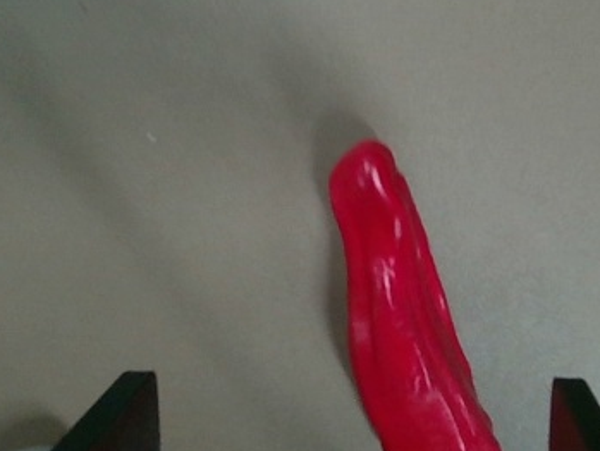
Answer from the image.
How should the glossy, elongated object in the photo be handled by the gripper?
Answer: Grasp it gently across its narrow width.
Measure the surface at <514, 31> to the chili @ <408, 329>, straight line. (Unit: centimeters)
Answer: 11.6
Distance of the surface at <177, 315> from the lens in centimeters?
Answer: 26.5
is the chili @ <408, 329> closer than 30 cm to the camera
(Y/N)
Answer: Y.
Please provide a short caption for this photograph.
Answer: A shiny red pepper on a plain surface
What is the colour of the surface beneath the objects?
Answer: Grey.
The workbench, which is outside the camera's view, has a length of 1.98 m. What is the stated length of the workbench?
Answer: The workbench is stated to be 1.98 m long.
